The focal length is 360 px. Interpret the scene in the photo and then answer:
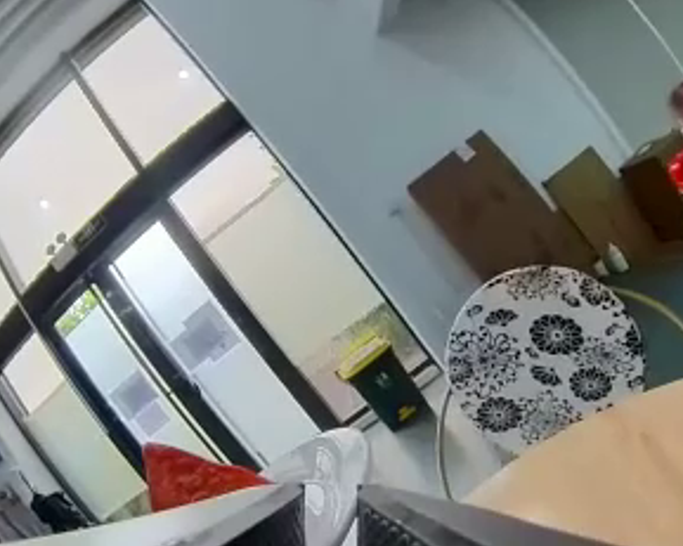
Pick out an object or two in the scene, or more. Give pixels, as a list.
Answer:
- wedge [192,478]

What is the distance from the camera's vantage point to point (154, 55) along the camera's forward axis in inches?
107.23

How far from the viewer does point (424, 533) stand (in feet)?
0.22

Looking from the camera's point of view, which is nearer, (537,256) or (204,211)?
(537,256)

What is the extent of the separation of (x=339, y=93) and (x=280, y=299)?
153.4cm

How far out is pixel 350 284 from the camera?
2.67 meters

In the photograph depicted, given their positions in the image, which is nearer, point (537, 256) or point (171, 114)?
point (537, 256)

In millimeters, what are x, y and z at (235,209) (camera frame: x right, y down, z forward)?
(-816, -503, 2704)

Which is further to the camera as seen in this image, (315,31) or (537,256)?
(315,31)

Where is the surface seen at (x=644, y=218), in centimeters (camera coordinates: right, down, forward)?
(230.2, -47.3, 229.1)

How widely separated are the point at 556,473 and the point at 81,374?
11.436 ft

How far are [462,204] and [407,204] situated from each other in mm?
367

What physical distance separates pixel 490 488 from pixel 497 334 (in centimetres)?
38.9

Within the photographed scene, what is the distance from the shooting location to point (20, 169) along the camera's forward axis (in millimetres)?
2688

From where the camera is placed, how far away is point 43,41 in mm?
2378

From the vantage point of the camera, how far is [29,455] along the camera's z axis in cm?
244.5

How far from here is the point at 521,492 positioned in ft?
1.01

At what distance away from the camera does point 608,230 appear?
7.497 feet
